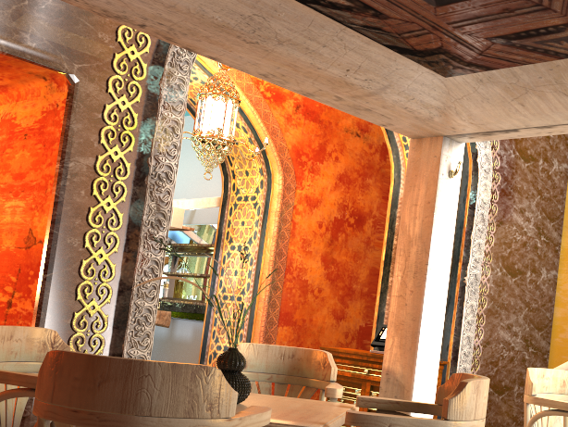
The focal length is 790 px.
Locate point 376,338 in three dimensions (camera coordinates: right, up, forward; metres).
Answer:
(1.03, -1.36, 8.47)

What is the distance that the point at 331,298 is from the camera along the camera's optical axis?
11.3m

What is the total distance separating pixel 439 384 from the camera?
7997mm

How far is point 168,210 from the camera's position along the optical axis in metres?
5.70

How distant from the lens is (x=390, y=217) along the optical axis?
899 centimetres

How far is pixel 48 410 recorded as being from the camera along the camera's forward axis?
2.53 m

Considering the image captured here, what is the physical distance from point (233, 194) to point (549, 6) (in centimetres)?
864

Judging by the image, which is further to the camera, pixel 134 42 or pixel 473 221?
pixel 473 221

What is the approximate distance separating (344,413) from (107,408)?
133cm

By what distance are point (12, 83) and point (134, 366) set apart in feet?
12.8

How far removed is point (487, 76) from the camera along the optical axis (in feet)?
11.9

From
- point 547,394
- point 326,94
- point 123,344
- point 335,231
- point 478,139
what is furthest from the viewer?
point 335,231

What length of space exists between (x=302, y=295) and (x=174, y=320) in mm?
2796

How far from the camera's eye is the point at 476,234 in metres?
8.11

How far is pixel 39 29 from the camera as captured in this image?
5.26m

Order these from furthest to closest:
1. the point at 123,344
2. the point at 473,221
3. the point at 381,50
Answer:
the point at 473,221 → the point at 123,344 → the point at 381,50

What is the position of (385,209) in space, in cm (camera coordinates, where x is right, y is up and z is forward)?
(157, 6, 1207)

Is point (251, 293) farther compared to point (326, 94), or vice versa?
point (251, 293)

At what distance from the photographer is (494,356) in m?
8.51

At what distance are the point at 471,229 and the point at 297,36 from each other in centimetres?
527

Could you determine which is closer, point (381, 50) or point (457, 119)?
point (381, 50)

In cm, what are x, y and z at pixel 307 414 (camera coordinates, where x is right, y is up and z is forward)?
(11, -84, 327)

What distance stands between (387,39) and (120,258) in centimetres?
285
